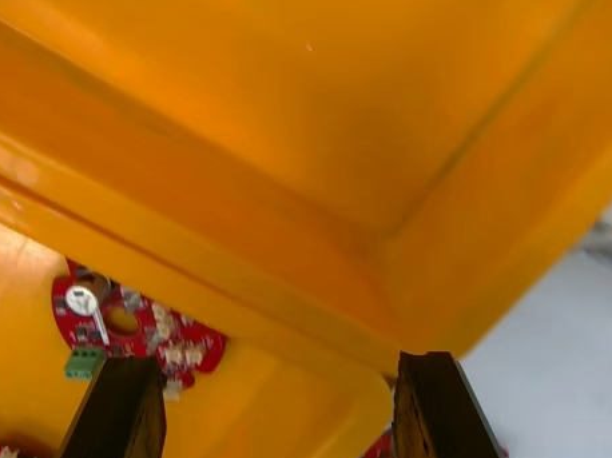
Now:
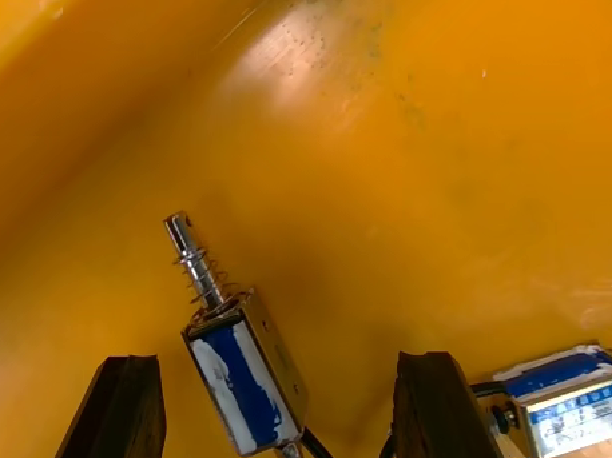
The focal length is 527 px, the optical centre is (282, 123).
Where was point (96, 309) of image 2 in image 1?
out of view
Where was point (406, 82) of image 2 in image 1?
out of view
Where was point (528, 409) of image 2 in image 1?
out of view
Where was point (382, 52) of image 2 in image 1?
out of view
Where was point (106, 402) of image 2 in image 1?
on the gripper
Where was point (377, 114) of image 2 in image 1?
out of view
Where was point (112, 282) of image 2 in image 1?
out of view
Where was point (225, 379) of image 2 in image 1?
out of view
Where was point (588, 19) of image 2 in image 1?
out of view
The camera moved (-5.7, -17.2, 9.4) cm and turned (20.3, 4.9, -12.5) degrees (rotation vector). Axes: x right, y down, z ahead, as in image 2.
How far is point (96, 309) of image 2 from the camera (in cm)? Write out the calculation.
In image 1: out of view, so can't triangulate
Depth by eye ≈ 12.1 cm
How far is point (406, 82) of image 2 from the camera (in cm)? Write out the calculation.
In image 1: out of view, so can't triangulate
Depth by eye ≈ 12.5 cm
